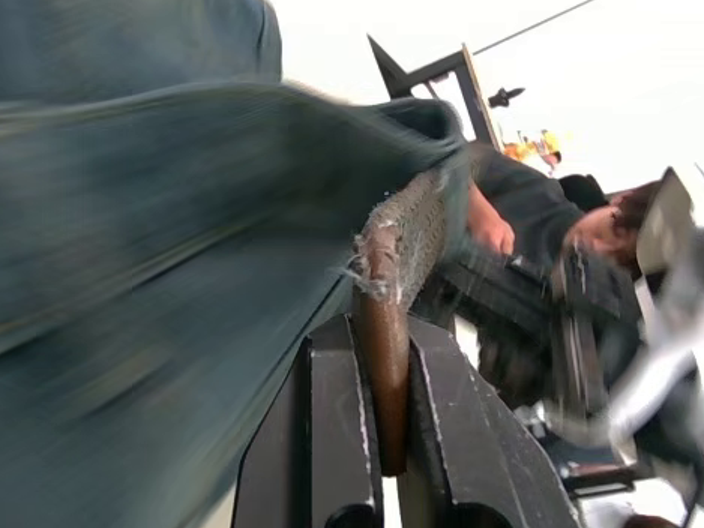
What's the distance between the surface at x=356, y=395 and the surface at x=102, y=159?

9.7 cm

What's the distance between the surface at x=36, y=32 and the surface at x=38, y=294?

6.6 cm

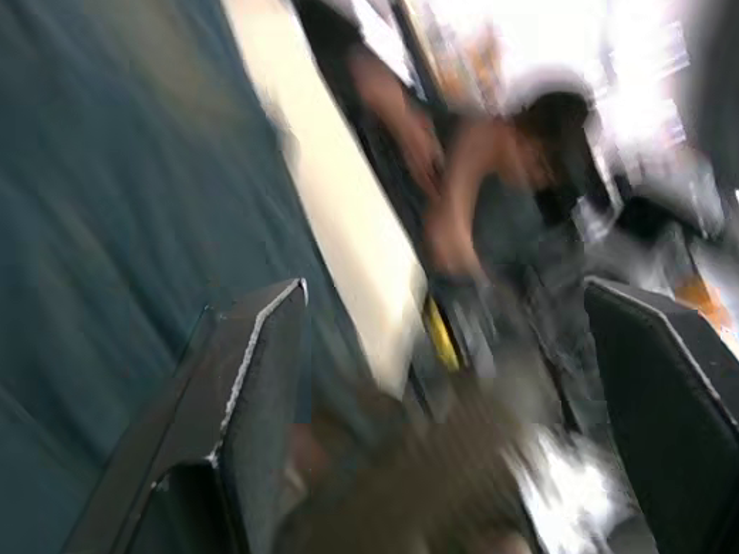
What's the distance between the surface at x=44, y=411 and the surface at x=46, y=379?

1.2 cm

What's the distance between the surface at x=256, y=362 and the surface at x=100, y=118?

26.2 cm

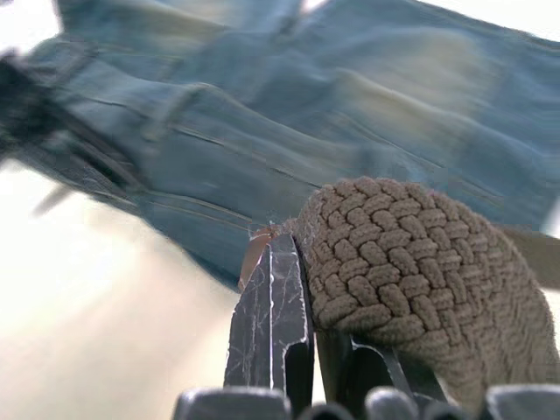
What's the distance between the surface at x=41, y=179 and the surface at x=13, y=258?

6.4 cm

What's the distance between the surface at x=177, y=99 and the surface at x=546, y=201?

26.9 cm

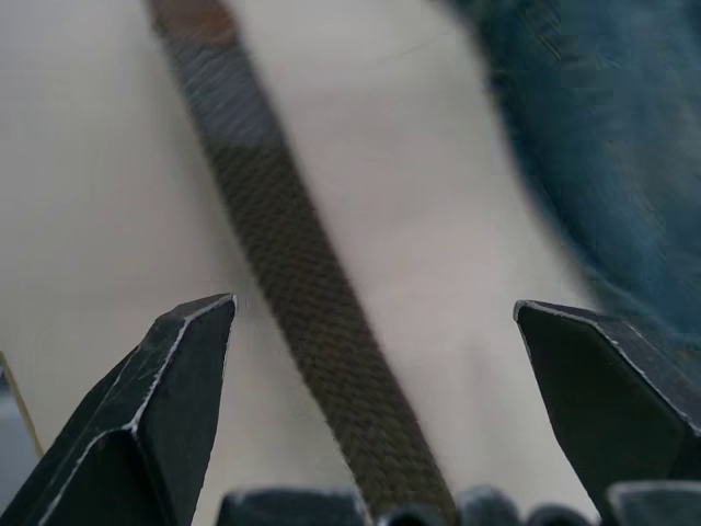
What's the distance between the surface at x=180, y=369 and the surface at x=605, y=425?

7.1 cm

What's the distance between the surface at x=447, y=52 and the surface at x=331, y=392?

15.0 cm

